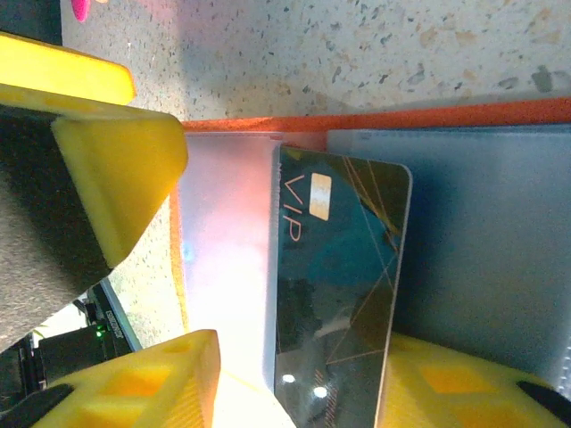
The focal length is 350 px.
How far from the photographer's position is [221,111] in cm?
16.0

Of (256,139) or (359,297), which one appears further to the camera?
(256,139)

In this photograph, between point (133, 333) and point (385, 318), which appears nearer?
point (385, 318)

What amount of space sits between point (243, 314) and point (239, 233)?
3.8 centimetres

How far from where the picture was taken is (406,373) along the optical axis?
0.07 m

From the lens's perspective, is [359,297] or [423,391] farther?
[359,297]

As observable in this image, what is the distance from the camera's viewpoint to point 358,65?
100 mm

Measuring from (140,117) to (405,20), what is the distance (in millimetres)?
69

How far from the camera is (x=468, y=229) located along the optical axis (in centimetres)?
7.7

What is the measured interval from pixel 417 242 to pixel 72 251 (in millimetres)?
78

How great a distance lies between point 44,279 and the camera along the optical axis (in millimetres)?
72

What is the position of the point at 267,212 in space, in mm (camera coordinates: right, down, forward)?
(-7, -2, 128)

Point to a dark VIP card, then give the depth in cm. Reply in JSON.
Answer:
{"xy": [343, 268], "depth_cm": 8.6}

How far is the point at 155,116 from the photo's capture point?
0.286 ft

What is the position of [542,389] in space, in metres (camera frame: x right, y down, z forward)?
(0.045, 0.030, 0.060)

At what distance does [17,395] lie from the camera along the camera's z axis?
0.951 ft

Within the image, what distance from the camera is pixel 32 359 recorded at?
0.32 meters

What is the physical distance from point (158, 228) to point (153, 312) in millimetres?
74
